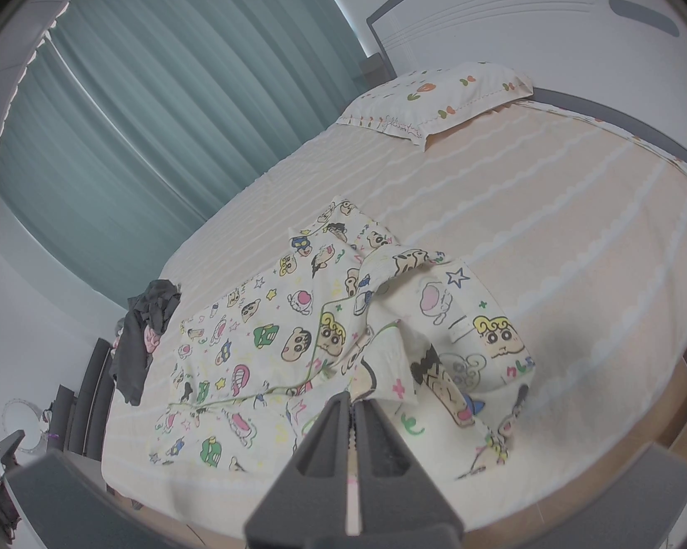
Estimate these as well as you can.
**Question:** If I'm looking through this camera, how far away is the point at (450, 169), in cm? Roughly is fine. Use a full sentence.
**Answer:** The depth of the point at (450, 169) is 33 centimeters.

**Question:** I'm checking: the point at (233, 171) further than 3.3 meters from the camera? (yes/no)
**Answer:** no

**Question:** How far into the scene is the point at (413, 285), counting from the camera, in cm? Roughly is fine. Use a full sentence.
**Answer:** Relative to the camera, the point at (413, 285) sits at a depth of 24 centimeters.

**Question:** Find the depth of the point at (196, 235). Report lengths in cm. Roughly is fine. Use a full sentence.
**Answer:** The estimated depth of the point at (196, 235) from the camera is 119 centimeters.

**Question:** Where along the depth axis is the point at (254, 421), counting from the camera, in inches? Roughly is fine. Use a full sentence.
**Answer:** Relative to the camera, the point at (254, 421) sits at a depth of 9 inches.

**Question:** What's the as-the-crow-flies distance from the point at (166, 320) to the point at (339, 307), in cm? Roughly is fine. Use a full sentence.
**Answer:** The distance separating the point at (166, 320) and the point at (339, 307) is roughly 73 centimeters.

